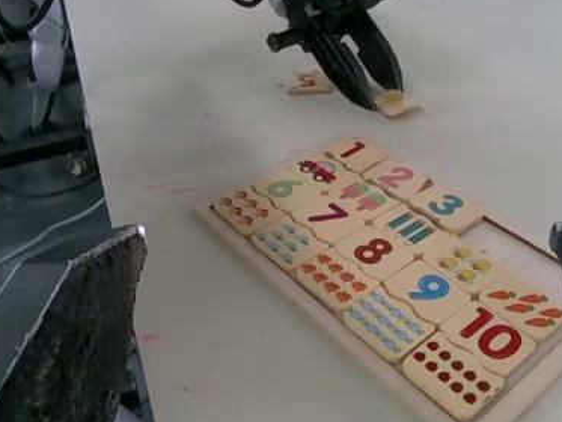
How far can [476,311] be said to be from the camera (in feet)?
0.89

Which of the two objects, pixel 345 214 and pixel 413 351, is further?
pixel 345 214

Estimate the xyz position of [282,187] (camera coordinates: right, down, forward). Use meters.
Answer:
(0.001, -0.014, 0.354)

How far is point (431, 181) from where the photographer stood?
349 mm

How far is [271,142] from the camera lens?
0.40 meters

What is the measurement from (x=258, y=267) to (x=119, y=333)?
21.5 centimetres

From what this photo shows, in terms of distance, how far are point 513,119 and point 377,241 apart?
0.17 m

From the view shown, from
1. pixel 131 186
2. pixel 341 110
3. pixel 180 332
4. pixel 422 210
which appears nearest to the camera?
pixel 180 332

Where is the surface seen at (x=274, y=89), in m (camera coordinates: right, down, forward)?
(-0.005, -0.094, 0.456)

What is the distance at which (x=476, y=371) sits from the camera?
0.24 meters

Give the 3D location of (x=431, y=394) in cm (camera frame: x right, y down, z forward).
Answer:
(6.2, 7.5, 23.9)

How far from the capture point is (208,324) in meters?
0.28

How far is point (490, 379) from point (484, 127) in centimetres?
21.1

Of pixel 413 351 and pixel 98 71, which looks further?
pixel 98 71

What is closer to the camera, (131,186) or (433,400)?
(433,400)

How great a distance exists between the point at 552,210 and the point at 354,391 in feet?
0.55

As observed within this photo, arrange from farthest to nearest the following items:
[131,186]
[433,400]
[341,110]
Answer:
[341,110]
[131,186]
[433,400]

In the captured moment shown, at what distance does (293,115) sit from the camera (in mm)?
426

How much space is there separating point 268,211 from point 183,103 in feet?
0.51

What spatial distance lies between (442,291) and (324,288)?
57 millimetres

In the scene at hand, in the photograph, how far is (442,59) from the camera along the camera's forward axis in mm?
484

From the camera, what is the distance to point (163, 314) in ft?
0.94

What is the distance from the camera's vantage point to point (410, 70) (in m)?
0.47
